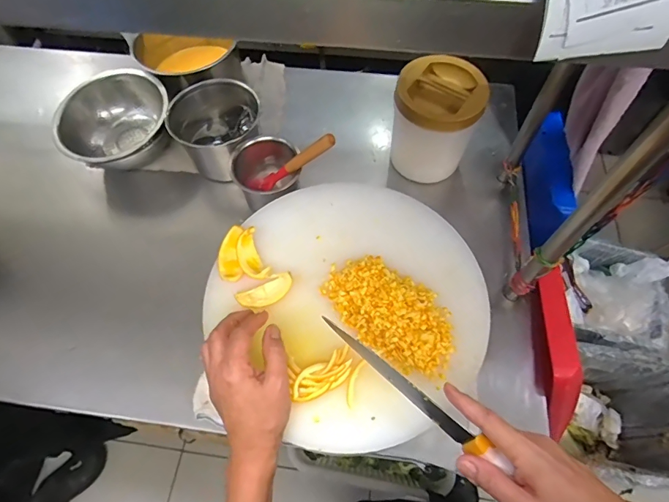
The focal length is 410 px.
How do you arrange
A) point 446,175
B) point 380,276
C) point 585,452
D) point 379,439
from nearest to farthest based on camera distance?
point 379,439 → point 380,276 → point 446,175 → point 585,452

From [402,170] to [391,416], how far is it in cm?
44.6

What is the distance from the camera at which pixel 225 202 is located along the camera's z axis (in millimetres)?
850

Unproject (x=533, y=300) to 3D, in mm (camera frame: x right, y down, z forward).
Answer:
(310, 77, 632)

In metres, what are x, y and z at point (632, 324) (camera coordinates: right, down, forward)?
(0.718, 0.178, 0.983)

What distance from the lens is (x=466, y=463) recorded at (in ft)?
1.303

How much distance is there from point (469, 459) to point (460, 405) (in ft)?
0.167

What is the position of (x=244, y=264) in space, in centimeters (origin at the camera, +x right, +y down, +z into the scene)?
(-12.0, 1.8, 54.2)

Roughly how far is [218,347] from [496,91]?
0.809 meters

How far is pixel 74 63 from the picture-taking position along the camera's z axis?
0.979 meters

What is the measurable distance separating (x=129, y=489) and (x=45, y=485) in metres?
0.255

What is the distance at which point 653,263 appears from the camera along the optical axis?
41.38 inches

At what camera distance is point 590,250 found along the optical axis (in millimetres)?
1103

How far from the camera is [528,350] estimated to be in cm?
61.6

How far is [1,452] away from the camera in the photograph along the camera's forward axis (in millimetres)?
1225

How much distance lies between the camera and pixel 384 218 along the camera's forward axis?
60.2cm

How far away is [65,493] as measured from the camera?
4.145 ft

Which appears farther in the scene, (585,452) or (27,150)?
(585,452)

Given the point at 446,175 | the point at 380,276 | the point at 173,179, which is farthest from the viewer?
the point at 173,179

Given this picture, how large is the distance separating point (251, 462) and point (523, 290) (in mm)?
446

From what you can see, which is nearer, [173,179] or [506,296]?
[506,296]

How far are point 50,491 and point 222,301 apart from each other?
4.118 ft

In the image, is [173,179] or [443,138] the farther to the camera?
[173,179]
